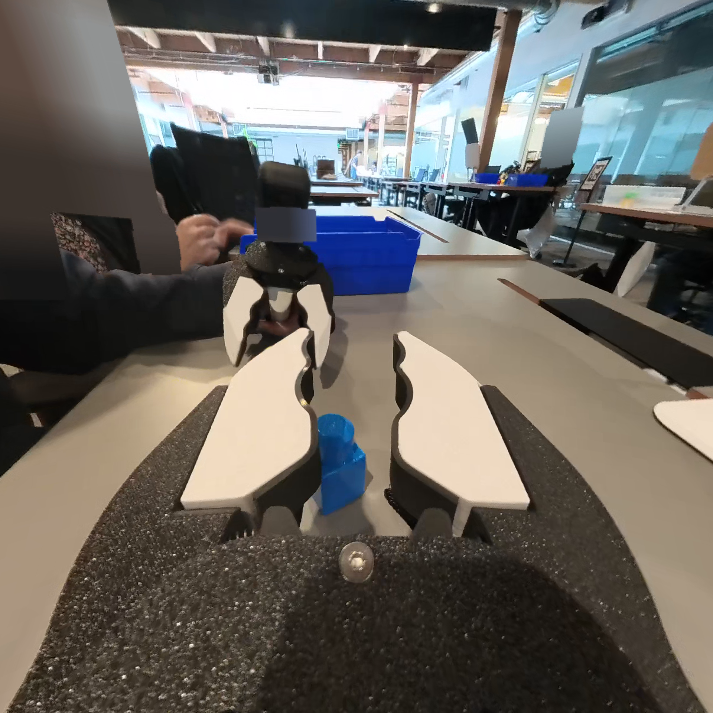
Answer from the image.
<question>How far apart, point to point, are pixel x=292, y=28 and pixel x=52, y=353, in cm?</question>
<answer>554.9 cm.</answer>
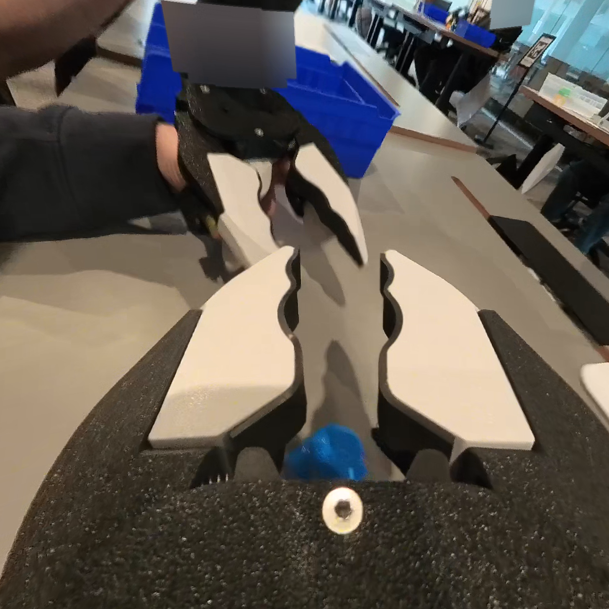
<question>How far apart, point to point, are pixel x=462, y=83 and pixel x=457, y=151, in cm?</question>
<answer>296.1 cm.</answer>
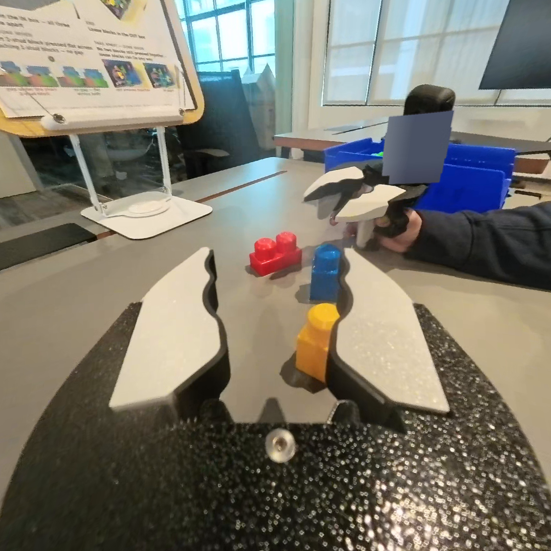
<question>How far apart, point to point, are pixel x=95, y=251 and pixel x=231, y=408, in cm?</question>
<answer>33.1 cm.</answer>
